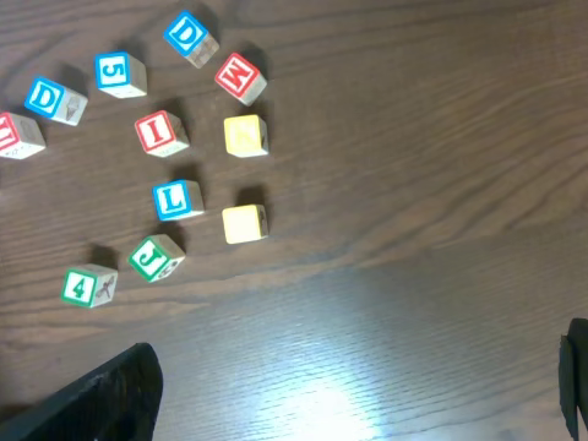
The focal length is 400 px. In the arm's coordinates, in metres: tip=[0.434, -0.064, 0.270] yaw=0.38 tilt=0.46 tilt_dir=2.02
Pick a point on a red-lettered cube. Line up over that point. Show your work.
Red-lettered cube: at (14, 139)
Spot straight below the gripper: (359, 265)
Gap right in the image ≈ -0.311 m
Gap up in the image ≈ 0.112 m
Image right, in the arm's axes = (cos(yaw), sin(yaw)) = (cos(0.38), sin(0.38)) = (0.929, 0.371)
Image up, in the arm's axes = (-sin(yaw), cos(yaw)) = (-0.371, 0.929)
Move = gap right × image right + gap up × image up = -0.311 × (0.929, 0.371) + 0.112 × (-0.371, 0.929) = (-0.330, -0.011) m
Goal = tip + move = (0.434, -0.064) + (-0.330, -0.011) = (0.104, -0.075) m
Distance to move = √((-0.330)² + (-0.011)²) = 0.330 m
Lined up before the move (within 0.02 m)? 0.330 ≥ 0.02, so no
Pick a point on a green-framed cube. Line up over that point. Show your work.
Green-framed cube: at (158, 256)
Spot straight below the gripper: (359, 265)
Gap right in the image ≈ -0.178 m
Gap up in the image ≈ 0.008 m
Image right, in the arm's axes = (cos(yaw), sin(yaw)) = (cos(0.38), sin(0.38)) = (0.929, 0.371)
Image up, in the arm's axes = (-sin(yaw), cos(yaw)) = (-0.371, 0.929)
Move = gap right × image right + gap up × image up = -0.178 × (0.929, 0.371) + 0.008 × (-0.371, 0.929) = (-0.168, -0.059) m
Goal = tip + move = (0.434, -0.064) + (-0.168, -0.059) = (0.266, -0.123) m
Distance to move = √((-0.168)² + (-0.059)²) = 0.178 m
Lined up before the move (within 0.02 m)? 0.178 ≥ 0.02, so no
